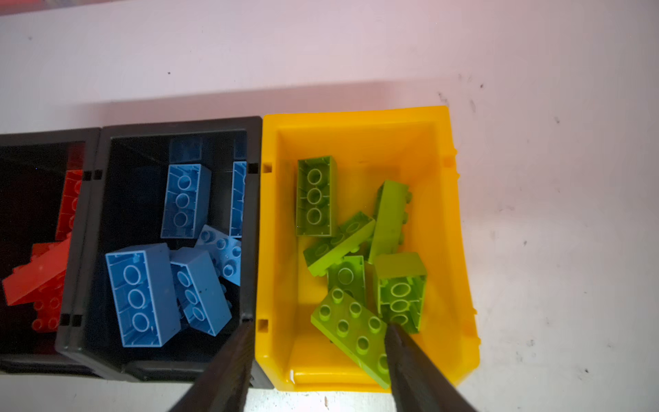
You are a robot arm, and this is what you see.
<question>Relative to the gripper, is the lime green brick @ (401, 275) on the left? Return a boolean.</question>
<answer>False</answer>
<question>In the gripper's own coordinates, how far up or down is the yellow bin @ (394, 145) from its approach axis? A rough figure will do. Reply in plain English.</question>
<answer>The up/down move of the end effector in its own frame that lines it up with the yellow bin @ (394, 145) is 47mm up.</answer>
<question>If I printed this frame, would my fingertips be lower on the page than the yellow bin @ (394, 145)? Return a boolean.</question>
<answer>True.</answer>
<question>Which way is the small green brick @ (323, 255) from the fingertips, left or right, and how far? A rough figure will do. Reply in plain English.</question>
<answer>8mm right to line up with the small green brick @ (323, 255).</answer>
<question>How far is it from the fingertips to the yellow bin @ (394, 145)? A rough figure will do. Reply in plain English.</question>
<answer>136mm from the fingertips.</answer>
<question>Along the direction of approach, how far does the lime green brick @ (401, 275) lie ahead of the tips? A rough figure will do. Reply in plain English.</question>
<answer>53mm along the approach axis.</answer>
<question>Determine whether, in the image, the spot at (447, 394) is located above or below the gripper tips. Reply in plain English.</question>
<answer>The spot at (447, 394) appears below the gripper tips in the image.</answer>
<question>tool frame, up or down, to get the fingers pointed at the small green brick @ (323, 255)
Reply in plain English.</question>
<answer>In the gripper's frame, pointing straight at the small green brick @ (323, 255) requires the gripper to move down.</answer>
